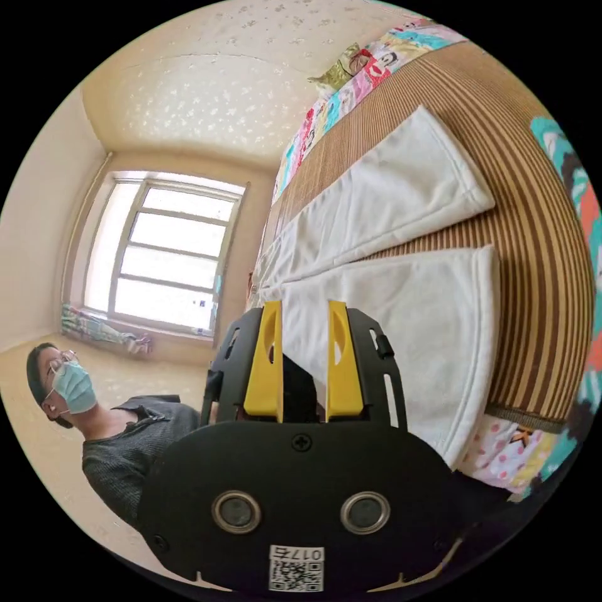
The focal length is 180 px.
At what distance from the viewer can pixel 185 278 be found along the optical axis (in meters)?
2.023

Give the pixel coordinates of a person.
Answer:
(119,426)

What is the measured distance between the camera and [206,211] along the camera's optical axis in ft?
6.825

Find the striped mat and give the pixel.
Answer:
(534, 206)

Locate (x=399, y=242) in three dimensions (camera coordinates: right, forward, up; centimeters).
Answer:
(16.7, 26.5, 10.1)

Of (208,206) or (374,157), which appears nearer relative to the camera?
(374,157)

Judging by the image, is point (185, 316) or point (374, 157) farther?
point (185, 316)

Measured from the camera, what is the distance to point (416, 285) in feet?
0.738

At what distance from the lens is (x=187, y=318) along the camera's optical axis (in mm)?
2029

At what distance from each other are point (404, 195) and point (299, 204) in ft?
2.041

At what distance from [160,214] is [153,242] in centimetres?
41.3

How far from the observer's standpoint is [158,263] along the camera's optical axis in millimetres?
1864

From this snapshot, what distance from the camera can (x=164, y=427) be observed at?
35.8 centimetres

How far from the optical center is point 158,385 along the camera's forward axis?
133.3 cm

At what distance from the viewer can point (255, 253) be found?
2.136 meters

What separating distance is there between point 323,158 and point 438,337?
80.9 cm

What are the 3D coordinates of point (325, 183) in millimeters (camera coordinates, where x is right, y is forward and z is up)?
(89, 563, 427)

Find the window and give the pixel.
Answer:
(166,250)

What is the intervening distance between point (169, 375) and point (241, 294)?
1299 millimetres

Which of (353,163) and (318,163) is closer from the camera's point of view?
(353,163)
